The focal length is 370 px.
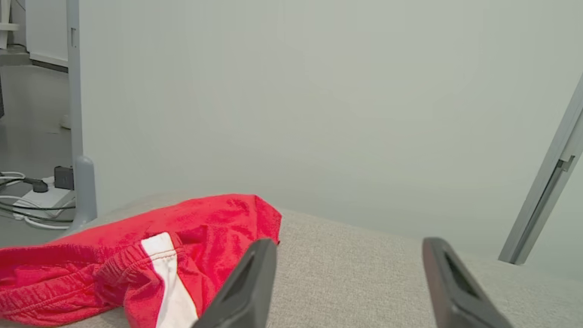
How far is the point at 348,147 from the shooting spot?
77.0cm

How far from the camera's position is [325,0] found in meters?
0.712

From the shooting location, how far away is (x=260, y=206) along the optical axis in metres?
0.397

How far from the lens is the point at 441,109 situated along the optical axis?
705 mm

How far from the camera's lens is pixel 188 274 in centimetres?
27.5

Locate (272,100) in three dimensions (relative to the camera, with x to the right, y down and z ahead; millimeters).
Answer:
(-34, -124, 783)

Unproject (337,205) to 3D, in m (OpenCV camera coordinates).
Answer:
(0.101, 0.090, 0.807)

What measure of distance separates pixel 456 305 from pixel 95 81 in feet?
3.033

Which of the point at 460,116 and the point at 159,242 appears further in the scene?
the point at 460,116

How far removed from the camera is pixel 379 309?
12.22 inches

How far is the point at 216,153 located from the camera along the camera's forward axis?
2.765 ft

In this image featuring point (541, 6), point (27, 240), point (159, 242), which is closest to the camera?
point (159, 242)

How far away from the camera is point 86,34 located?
33.04 inches

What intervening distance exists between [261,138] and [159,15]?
0.952 feet

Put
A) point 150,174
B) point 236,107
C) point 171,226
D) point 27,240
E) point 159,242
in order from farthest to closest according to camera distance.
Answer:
point 27,240 → point 150,174 → point 236,107 → point 171,226 → point 159,242

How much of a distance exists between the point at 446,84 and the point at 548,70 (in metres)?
0.188

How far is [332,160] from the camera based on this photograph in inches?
30.91

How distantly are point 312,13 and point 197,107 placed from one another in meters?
0.296

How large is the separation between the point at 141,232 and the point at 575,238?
0.833 metres

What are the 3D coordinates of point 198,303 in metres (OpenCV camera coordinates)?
(-0.064, 0.096, 0.256)

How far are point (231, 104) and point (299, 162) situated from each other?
0.582ft

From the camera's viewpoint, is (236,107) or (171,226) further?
(236,107)

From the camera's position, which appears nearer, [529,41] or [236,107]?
[529,41]
